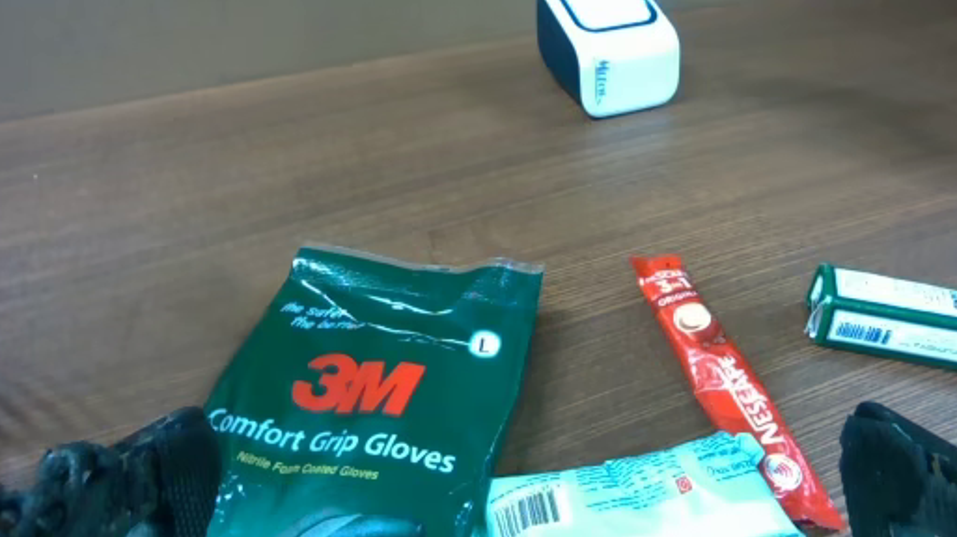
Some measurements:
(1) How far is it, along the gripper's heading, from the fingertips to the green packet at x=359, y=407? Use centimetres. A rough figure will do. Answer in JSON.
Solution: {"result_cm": 12}
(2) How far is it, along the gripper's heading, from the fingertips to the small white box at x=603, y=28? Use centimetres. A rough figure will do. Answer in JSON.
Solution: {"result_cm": 41}
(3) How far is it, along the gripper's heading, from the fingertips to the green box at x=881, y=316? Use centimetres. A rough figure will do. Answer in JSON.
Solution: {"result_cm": 16}
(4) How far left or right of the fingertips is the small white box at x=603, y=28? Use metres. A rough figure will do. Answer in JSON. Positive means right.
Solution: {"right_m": 0.05}
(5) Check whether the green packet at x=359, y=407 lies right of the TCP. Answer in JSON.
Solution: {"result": false}
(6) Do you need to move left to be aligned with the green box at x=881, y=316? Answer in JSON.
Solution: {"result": false}
